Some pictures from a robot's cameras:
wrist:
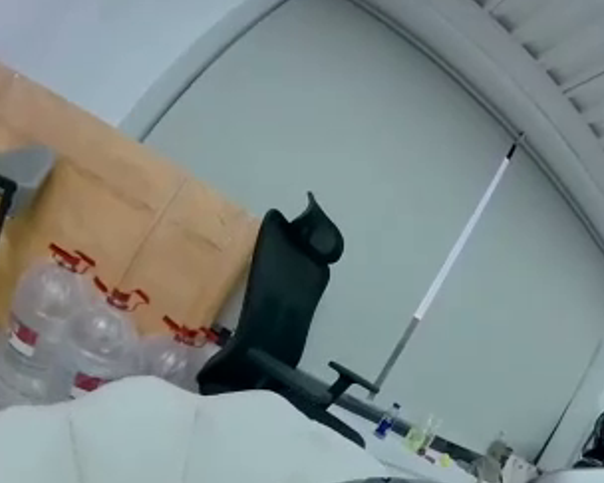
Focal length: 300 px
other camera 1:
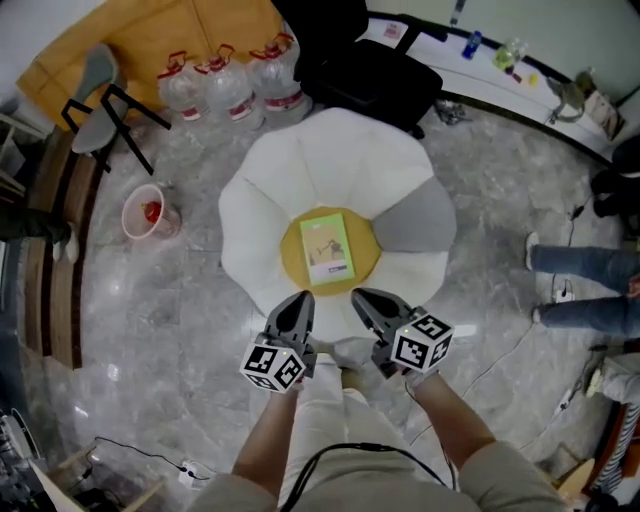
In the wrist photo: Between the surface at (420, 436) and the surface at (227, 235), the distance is 1.34 m.
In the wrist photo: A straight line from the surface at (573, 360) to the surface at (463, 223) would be 1.42 m long.
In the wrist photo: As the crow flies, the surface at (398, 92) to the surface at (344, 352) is 1.46 m.
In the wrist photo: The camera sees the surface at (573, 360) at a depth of 1.51 m.
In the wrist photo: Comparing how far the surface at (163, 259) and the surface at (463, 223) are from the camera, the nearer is the surface at (163, 259).
